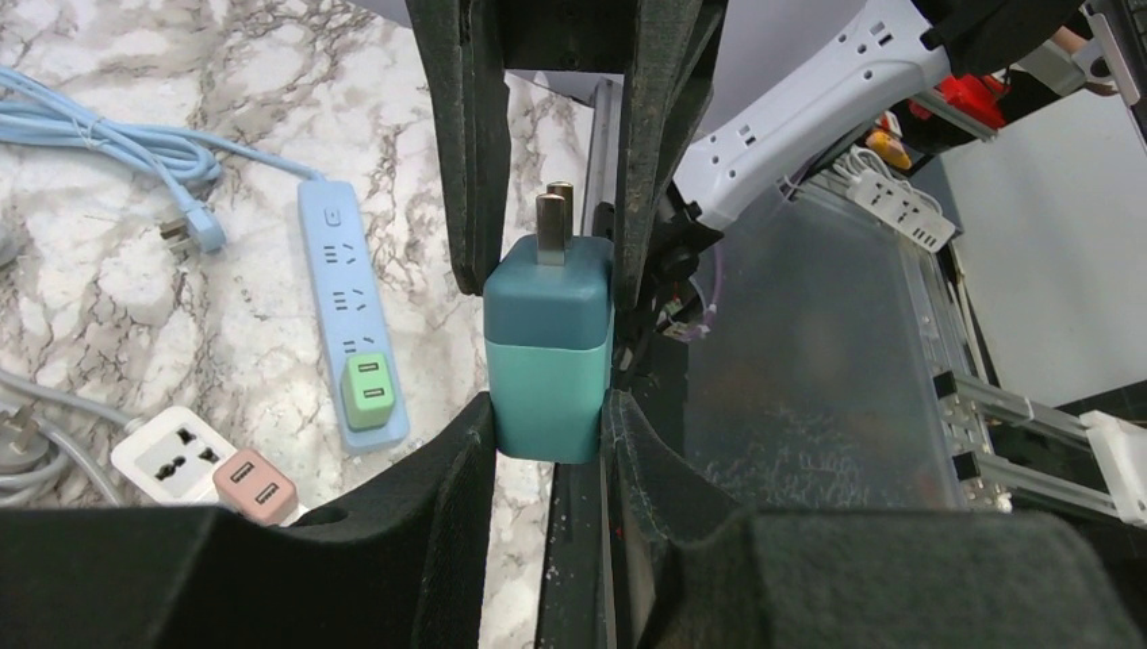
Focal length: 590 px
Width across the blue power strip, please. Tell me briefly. Just about 4.4 cm.
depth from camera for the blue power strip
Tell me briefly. Estimated at 43.8 cm.
